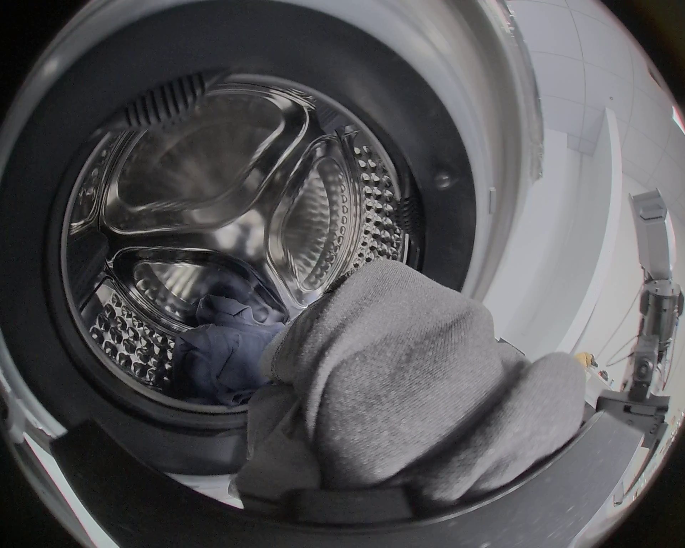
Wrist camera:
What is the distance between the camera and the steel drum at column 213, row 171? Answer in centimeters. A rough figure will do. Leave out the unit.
22

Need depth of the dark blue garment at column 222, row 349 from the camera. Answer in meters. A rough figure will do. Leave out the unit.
0.21

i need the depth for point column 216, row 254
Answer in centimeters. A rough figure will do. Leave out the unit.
28

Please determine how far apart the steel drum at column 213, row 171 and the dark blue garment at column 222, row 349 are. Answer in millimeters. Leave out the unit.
258

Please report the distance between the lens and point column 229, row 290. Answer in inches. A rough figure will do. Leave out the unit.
13

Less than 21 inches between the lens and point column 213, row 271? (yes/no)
yes

